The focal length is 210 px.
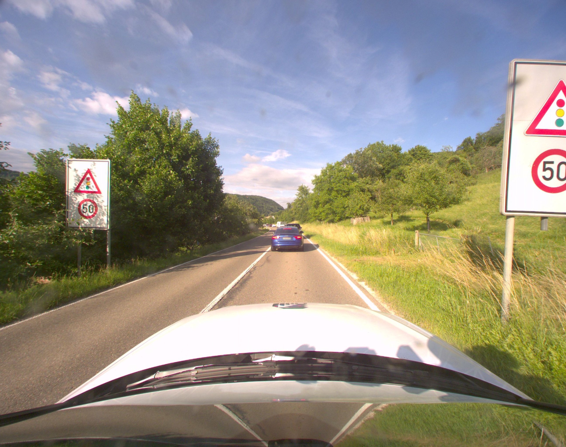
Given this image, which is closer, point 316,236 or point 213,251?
point 213,251

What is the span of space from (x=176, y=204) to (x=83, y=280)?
18.6ft

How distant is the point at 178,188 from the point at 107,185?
4.15 meters

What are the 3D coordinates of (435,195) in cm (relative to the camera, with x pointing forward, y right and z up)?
(1314, 920, 165)

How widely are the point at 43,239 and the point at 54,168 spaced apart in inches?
156

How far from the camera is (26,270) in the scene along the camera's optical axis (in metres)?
4.67

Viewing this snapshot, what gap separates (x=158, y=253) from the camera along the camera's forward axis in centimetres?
985

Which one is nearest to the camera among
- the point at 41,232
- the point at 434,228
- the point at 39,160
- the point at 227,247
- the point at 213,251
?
the point at 41,232

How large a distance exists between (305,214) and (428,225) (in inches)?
1789

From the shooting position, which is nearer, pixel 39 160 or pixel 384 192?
pixel 39 160

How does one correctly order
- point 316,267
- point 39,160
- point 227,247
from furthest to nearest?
point 227,247 > point 39,160 > point 316,267

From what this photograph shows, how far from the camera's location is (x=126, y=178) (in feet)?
30.6

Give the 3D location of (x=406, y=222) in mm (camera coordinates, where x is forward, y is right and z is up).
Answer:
(23404, 13253, -80)

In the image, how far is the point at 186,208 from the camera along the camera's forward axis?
1125cm

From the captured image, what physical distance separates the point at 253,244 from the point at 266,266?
8.85 m

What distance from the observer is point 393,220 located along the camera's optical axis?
88.9ft

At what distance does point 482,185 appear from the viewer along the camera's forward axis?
3322 millimetres

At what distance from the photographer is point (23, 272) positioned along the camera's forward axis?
4.67 meters

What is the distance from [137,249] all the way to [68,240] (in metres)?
4.11

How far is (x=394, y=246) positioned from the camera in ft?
35.3

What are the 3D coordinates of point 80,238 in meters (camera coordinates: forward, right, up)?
(9.12, -8.87, -0.70)

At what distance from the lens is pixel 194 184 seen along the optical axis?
41.4 feet
